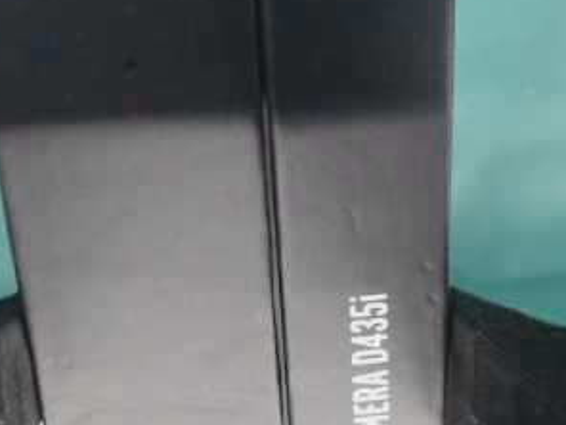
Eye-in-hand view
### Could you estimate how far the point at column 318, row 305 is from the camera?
14.7 cm.

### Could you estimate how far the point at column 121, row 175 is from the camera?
13.9 cm.

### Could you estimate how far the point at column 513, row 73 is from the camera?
48.5 cm.

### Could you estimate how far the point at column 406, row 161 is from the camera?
14.0 cm.

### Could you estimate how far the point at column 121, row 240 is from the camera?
14.2 cm.

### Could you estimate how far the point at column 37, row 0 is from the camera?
13.0 cm.

